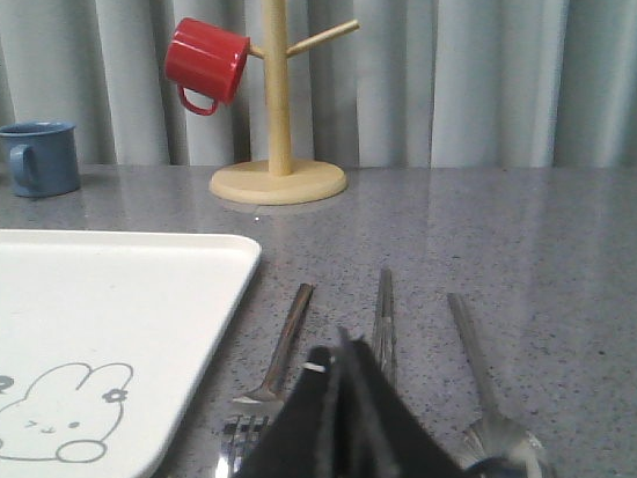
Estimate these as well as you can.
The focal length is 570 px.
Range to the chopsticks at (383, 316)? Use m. The depth is 0.348 m.
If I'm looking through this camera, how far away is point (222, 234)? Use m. The depth is 0.499 m.
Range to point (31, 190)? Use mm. Maybe 608 mm.
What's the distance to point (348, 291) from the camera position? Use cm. Depth: 38.6 cm.
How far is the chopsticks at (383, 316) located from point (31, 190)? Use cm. It's about 43.9 cm.
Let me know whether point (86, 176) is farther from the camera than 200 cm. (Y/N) N.
